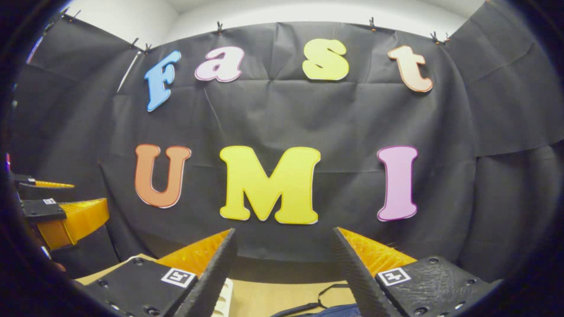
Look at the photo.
How far does point (392, 134) lie from the point of view of this shot? Round it.
25 inches

I'm wondering how far point (219, 105) is from point (177, 167). Round it.
13 inches

From where the camera stands, is point (400, 258) or point (344, 22) closer?
point (400, 258)

